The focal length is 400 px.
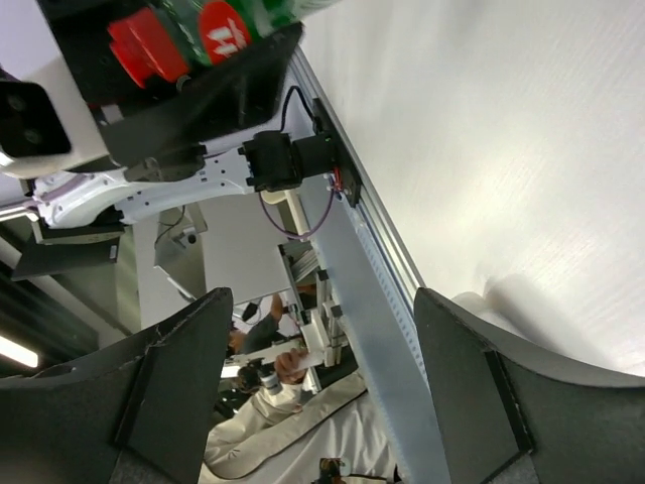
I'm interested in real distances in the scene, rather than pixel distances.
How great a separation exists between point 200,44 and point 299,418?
1158mm

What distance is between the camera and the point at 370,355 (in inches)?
32.14

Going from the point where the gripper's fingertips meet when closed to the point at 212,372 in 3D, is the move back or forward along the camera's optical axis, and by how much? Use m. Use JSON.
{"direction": "back", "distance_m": 0.023}

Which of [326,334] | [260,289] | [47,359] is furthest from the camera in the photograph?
[47,359]

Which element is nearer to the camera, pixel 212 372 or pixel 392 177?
pixel 212 372

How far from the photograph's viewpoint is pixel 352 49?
473 millimetres

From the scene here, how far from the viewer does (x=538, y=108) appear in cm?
22.9

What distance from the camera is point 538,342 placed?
28.6 cm

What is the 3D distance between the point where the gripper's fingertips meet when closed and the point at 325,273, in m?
0.897

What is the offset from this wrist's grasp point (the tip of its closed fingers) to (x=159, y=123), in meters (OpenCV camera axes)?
(-0.088, -0.085, 0.061)

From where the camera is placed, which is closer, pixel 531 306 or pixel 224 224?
pixel 531 306

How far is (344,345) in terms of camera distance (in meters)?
1.160

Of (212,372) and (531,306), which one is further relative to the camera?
(531,306)

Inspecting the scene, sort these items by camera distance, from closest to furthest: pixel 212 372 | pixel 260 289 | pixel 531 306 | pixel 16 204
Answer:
pixel 212 372
pixel 531 306
pixel 16 204
pixel 260 289

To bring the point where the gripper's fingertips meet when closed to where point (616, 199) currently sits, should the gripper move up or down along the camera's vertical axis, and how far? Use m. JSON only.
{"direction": "up", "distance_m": 0.043}

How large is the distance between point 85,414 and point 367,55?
45.1 centimetres

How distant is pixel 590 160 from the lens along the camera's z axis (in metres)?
0.205

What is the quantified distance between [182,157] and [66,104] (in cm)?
12.9

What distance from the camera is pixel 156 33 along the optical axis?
0.171 metres

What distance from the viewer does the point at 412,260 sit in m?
0.473

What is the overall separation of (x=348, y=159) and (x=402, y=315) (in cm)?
23.8

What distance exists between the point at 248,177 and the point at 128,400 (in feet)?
1.722

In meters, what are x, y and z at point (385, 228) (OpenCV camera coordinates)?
(0.079, -0.024, 0.529)

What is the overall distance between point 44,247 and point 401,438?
881mm

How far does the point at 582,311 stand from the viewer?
0.239 meters

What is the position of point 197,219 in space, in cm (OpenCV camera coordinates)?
(-34.5, -7.2, 105.1)

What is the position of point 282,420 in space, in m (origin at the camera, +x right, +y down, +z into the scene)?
(-0.132, 0.523, 1.177)
